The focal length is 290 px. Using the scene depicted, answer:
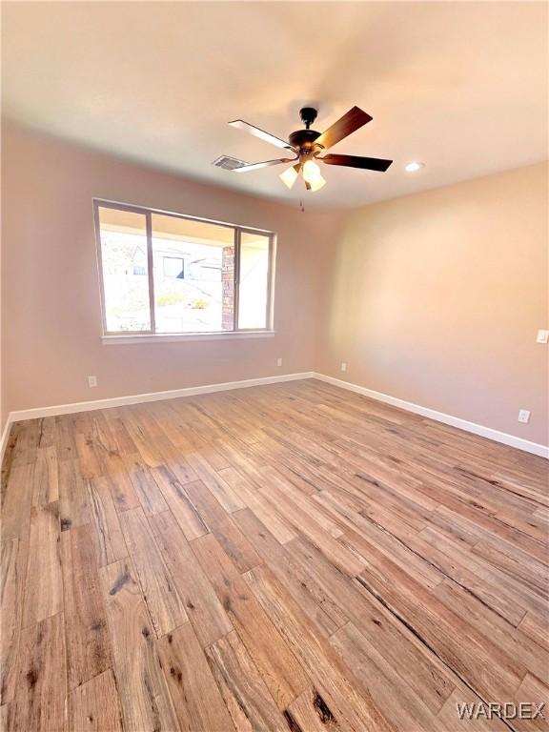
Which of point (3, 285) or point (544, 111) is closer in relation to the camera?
point (544, 111)

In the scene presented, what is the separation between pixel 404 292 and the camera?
3.77 m

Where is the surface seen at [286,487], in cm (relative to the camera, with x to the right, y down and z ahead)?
(9, 89, 212)

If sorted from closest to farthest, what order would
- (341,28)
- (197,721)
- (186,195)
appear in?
1. (197,721)
2. (341,28)
3. (186,195)

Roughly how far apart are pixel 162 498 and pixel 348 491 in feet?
4.27

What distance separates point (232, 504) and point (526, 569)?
168cm

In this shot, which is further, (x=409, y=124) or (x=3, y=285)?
(x=3, y=285)

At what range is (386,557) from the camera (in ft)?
5.19

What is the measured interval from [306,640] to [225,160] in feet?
11.7

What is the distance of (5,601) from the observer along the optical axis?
125 centimetres

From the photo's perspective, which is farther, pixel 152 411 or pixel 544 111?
pixel 152 411

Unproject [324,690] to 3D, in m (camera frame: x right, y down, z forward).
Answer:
(0.18, 1.14, 1.02)

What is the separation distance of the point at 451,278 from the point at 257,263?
8.42 ft

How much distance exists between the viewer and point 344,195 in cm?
365

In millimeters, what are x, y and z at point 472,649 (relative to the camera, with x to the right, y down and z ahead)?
(800, 1147, 1175)

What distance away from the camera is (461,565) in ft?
5.12

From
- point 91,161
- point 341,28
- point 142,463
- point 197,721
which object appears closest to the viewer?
point 197,721

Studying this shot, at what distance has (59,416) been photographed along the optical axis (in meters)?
3.06

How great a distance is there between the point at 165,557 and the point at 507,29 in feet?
10.1

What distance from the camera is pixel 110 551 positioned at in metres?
1.53

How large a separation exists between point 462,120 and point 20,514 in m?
3.88

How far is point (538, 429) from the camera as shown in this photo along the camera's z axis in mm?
2822

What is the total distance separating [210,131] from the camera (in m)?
2.32
